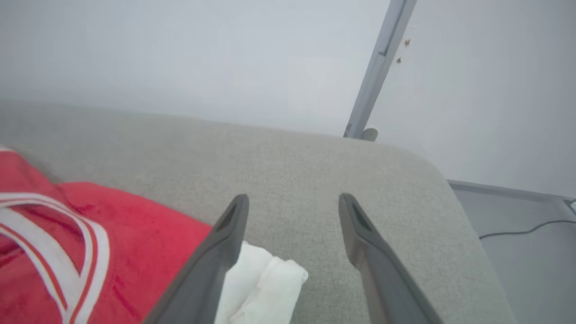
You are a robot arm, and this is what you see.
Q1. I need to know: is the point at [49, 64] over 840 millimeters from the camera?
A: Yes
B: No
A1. B

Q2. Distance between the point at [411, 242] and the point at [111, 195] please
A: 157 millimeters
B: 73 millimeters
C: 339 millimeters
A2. C

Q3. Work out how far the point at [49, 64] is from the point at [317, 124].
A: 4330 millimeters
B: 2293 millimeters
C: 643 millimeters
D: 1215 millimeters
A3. C

